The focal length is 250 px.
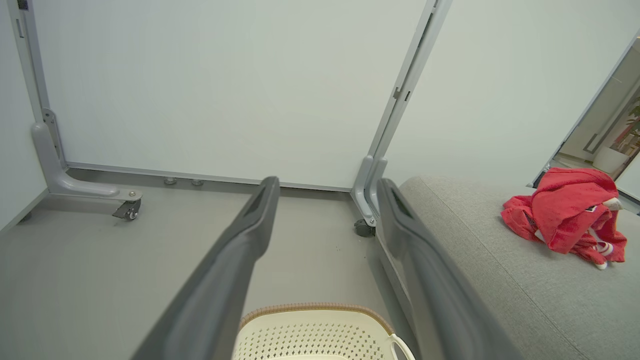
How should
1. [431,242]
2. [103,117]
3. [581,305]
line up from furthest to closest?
[103,117], [581,305], [431,242]

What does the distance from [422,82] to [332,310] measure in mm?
744

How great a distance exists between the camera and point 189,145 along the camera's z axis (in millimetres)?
746

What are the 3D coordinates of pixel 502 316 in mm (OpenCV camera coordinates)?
(284, 223, 372)

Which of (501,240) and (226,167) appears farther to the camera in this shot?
(226,167)

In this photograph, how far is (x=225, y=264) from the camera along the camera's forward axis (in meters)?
0.066

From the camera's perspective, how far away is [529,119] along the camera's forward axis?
103.2 centimetres

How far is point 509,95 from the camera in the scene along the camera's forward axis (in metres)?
0.938

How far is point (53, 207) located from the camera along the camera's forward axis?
62.7 cm

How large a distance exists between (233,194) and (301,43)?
0.548m

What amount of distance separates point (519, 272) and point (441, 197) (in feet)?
0.702

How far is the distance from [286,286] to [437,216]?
40.9cm

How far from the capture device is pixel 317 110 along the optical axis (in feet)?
2.589

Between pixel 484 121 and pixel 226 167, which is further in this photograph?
pixel 484 121

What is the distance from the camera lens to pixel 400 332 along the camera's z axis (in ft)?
1.996

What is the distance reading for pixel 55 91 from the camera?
58.3 centimetres

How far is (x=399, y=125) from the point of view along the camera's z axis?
2.928ft

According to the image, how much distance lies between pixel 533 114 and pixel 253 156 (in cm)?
116.2

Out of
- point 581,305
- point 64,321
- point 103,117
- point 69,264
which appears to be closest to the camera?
point 581,305

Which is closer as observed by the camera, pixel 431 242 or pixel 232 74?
pixel 431 242

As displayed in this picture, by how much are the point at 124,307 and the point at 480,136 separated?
49.89 inches

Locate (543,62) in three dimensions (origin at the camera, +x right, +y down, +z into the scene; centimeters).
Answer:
(84.1, -42.0, 89.5)

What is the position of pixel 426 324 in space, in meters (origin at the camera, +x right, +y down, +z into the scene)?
(0.026, 0.037, 0.060)
